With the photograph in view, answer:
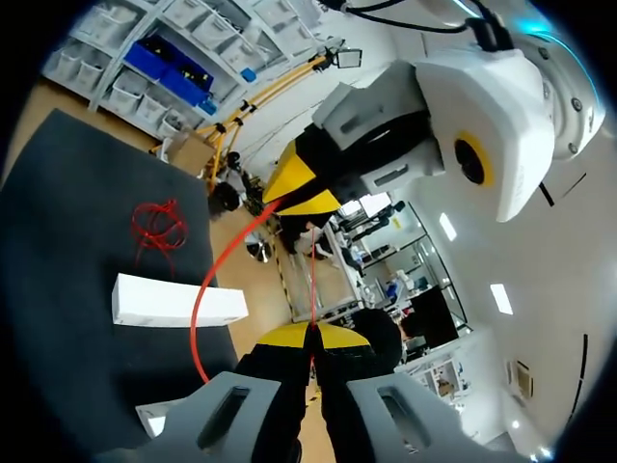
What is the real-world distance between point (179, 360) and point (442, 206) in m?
4.57

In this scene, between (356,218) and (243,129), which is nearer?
(243,129)

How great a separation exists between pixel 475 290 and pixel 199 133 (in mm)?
5382

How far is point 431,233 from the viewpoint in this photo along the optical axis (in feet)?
17.02

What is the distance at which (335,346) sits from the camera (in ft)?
0.24

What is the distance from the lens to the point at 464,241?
3195 mm

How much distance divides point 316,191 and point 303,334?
0.09 m

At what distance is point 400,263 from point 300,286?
416.6cm

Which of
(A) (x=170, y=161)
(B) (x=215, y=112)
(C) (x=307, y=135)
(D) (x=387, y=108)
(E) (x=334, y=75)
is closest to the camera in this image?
(D) (x=387, y=108)

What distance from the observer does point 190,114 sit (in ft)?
5.03

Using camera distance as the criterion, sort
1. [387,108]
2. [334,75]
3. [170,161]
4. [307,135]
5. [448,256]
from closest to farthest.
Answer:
[387,108] → [307,135] → [170,161] → [334,75] → [448,256]

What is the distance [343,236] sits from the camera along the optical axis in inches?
79.86

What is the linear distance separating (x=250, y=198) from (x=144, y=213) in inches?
83.48

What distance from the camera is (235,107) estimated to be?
1697 millimetres

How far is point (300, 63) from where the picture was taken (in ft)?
3.94

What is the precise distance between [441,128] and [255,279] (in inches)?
75.68

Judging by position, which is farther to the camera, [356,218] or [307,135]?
[356,218]

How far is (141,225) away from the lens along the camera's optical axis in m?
0.35

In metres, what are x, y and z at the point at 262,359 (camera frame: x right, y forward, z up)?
(-0.019, 0.063, -0.045)

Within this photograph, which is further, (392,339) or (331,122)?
(392,339)

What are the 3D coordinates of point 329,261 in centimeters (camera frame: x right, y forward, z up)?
(30.8, 399.2, -51.4)

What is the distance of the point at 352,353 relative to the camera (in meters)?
0.07

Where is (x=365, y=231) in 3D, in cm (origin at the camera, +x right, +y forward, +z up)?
(87.0, 331.6, 6.4)
